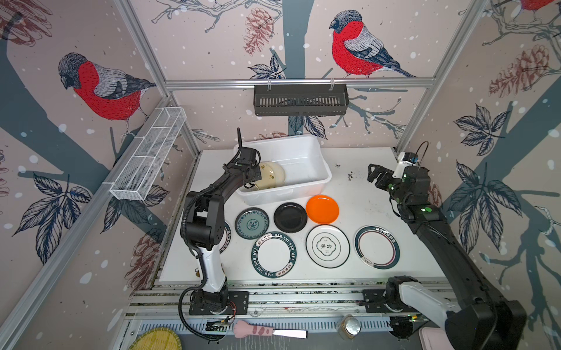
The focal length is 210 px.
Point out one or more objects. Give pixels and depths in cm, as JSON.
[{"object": "orange plate", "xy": [321, 208], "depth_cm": 97.8}, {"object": "white plate black emblem", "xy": [327, 246], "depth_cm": 87.5}, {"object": "teal patterned small plate", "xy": [258, 228], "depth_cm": 92.8}, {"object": "green rim lettered plate", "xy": [274, 251], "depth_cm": 86.0}]
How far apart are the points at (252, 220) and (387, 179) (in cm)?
58.4
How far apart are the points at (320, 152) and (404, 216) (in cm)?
54.1
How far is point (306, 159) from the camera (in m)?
1.194
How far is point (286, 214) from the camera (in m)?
0.973
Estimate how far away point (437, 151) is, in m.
0.955
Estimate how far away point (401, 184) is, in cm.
61.4
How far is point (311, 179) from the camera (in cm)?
111.2
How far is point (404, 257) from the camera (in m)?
0.844
